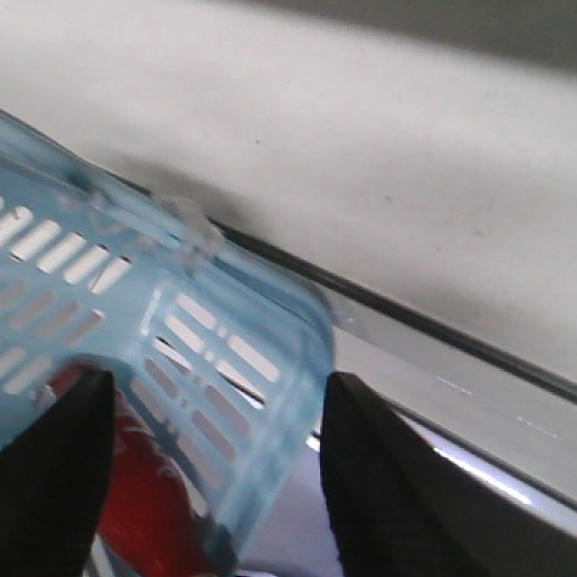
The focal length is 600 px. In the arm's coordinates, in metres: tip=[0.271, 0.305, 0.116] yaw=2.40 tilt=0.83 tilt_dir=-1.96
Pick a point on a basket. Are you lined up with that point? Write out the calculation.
Basket: pixel (28, 263)
Going straight down, the gripper lands at: (354, 476)
Offset right in the image ≈ -0.155 m
Offset up in the image ≈ 0.106 m
Image right, in the arm's axes = (cos(yaw), sin(yaw)) = (cos(2.40), sin(2.40)) = (-0.737, 0.675)
Image up, in the arm's axes = (-sin(yaw), cos(yaw)) = (-0.675, -0.737)
Move = offset right · image right + offset up · image up = -0.155 · (-0.737, 0.675) + 0.106 · (-0.675, -0.737) = (0.043, -0.183) m
New position = tip + move = (0.271, 0.305) + (0.043, -0.183) = (0.314, 0.122) m
Length of the move = √(0.043² + (-0.183)²) = 0.188 m
Lined up (within 0.02 m)? 0.188 ≥ 0.02, so no
